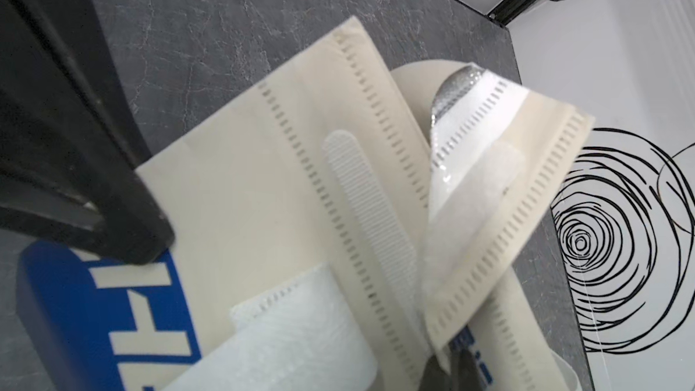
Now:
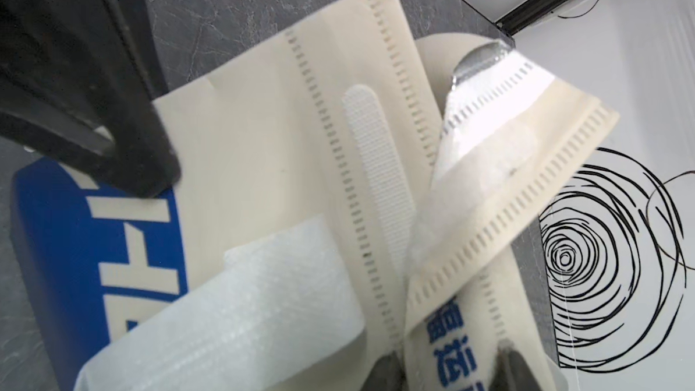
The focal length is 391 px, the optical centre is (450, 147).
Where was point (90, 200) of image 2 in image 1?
[93, 271]
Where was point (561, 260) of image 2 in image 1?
[577, 245]
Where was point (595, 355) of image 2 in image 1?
[619, 336]
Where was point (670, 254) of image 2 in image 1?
[685, 228]
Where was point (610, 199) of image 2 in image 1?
[620, 179]
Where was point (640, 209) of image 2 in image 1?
[651, 186]
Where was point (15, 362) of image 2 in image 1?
out of view
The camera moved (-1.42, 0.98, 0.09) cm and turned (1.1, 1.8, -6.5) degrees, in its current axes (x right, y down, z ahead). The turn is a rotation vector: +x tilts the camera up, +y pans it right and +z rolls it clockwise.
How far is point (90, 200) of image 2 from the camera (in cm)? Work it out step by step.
Match in image 1: (93, 271)
Lens distortion: small, but non-square pixels can throw off triangulation
Depth: about 12.0 cm
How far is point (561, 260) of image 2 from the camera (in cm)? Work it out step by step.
Match in image 1: (577, 245)
Lens distortion: small, but non-square pixels can throw off triangulation
Depth: about 62.3 cm
